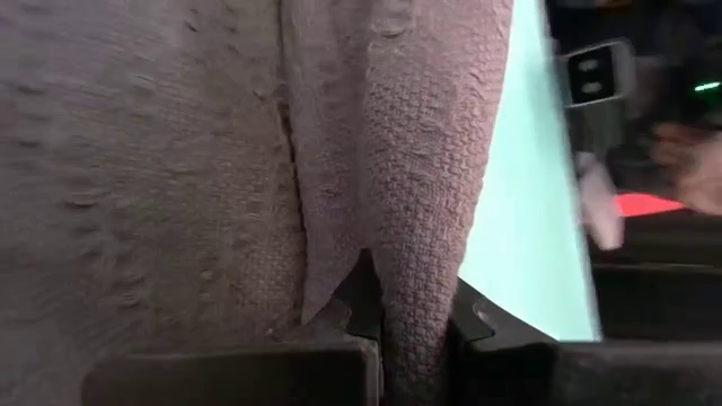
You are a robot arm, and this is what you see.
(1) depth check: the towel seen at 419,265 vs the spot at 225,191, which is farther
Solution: The spot at 225,191 sits farther back.
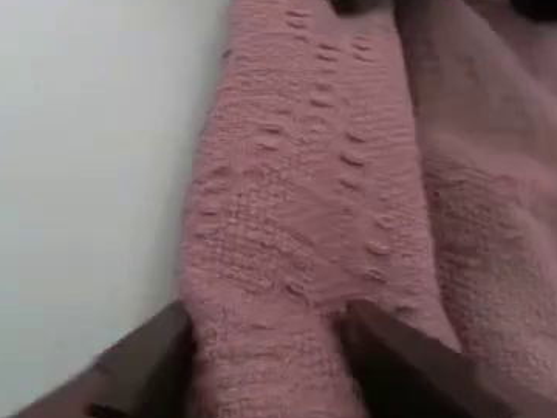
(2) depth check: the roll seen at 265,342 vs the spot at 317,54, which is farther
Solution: The spot at 317,54 sits farther back.
